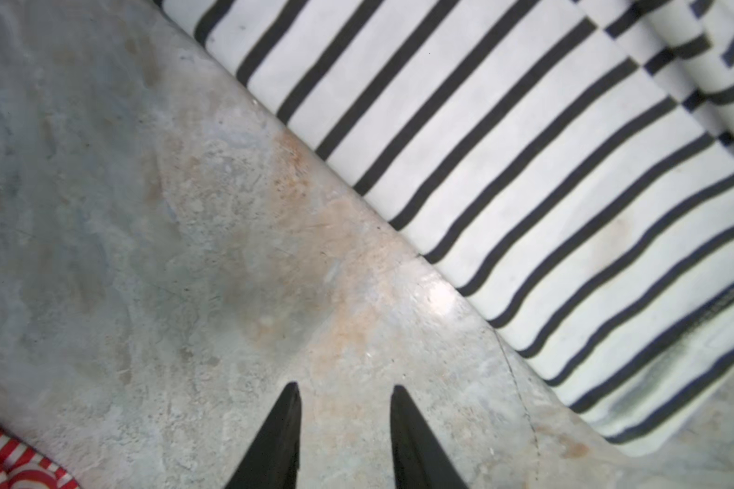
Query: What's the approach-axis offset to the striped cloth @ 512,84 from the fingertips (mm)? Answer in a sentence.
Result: The gripper's remaining advance to be level with the striped cloth @ 512,84 is 56 mm.
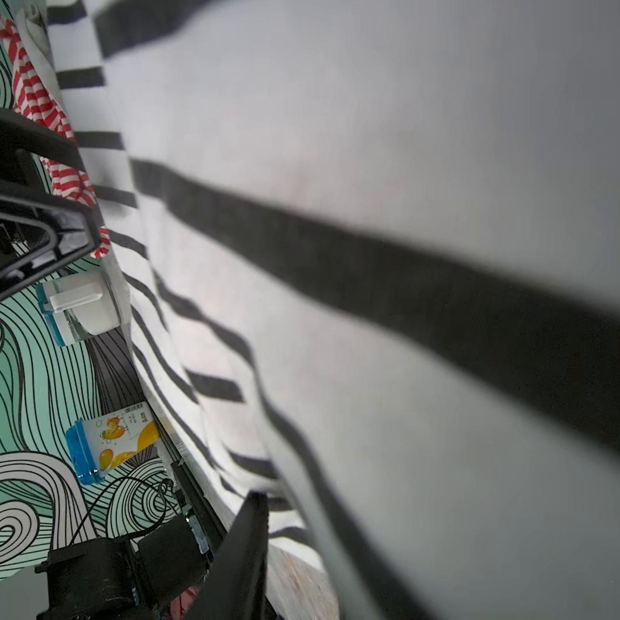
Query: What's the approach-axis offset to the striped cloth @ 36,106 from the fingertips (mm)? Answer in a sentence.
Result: The gripper's remaining advance to be level with the striped cloth @ 36,106 is 263 mm.
